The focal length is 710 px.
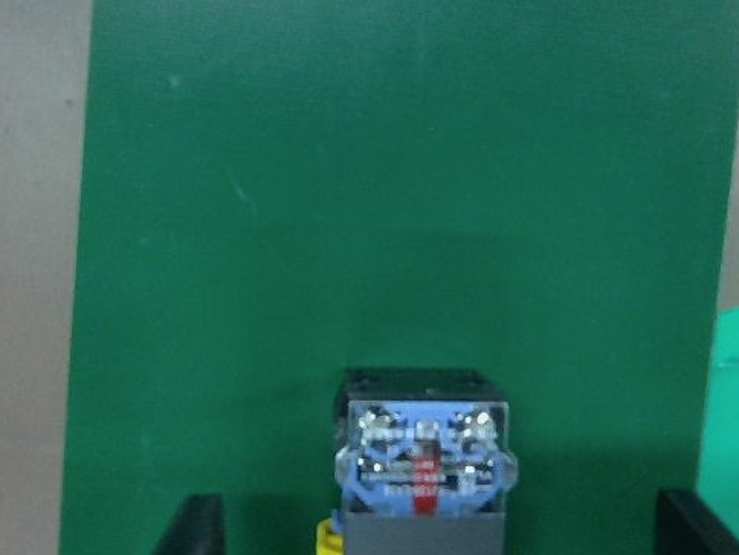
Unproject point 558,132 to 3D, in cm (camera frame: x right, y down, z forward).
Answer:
(4.3, -3.3, 15.7)

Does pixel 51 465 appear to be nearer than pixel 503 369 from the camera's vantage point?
No

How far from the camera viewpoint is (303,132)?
0.506 feet

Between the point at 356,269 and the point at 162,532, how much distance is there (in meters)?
0.073

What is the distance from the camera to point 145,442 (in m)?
0.160

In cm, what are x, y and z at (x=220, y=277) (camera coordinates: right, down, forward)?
(-3.3, 0.0, 15.7)

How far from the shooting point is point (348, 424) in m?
0.134

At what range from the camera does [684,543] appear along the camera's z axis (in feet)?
0.432

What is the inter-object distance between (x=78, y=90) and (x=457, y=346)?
0.484 ft

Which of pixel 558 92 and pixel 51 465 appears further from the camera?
pixel 51 465

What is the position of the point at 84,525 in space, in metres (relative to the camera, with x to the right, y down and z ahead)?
(-0.063, 0.055, 0.161)

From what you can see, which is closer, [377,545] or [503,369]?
[377,545]

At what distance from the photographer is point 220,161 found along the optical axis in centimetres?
15.4

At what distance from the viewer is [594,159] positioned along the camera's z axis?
0.158 m

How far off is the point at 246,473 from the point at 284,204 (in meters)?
0.061

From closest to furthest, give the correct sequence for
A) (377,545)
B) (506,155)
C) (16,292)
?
(377,545) < (506,155) < (16,292)

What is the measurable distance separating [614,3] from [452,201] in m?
0.057

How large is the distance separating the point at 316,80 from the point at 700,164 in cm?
9.0

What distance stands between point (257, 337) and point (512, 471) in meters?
0.062

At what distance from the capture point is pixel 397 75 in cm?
15.4

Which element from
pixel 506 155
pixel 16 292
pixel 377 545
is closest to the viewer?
pixel 377 545

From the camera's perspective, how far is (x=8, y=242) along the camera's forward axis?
8.91 inches

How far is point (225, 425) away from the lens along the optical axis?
0.160 metres
